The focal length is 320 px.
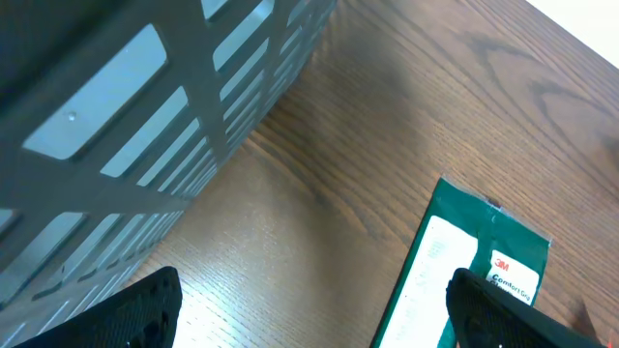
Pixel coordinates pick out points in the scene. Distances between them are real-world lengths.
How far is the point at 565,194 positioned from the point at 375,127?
227mm

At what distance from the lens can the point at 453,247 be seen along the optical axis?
29.6cm

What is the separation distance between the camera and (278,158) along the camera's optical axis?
291mm

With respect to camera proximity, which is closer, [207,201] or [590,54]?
[207,201]

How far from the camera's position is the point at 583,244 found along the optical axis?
334 mm

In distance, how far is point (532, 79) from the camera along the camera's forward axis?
35.9cm

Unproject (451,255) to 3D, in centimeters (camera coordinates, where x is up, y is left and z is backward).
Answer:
(-7.6, -13.1, -29.4)

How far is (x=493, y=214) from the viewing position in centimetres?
31.7

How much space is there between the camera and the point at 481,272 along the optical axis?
293 millimetres

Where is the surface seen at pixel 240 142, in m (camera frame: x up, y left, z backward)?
(0.027, 0.060, -0.264)

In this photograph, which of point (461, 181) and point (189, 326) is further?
point (461, 181)

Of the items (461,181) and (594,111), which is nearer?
(461,181)

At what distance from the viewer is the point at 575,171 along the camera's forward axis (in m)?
0.348

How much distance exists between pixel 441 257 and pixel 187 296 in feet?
0.748

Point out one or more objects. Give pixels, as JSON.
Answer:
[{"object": "green pack", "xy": [464, 261]}]

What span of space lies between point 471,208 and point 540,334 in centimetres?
28.0

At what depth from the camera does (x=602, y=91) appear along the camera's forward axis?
1.231ft
